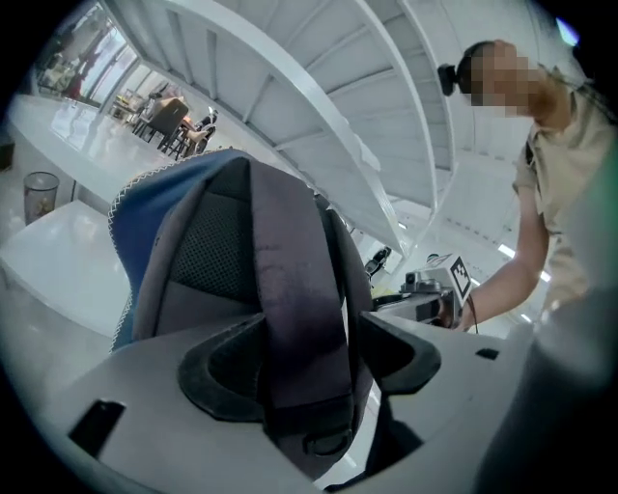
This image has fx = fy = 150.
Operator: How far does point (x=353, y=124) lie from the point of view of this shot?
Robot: 73.9 cm
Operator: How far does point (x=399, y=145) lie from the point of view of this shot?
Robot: 64.9 cm
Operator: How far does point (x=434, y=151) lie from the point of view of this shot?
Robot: 86.3 cm
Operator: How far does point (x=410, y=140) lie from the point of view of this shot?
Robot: 55.5 cm
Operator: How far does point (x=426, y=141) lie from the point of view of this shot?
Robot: 48.2 cm
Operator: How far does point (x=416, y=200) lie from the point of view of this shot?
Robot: 97.7 cm
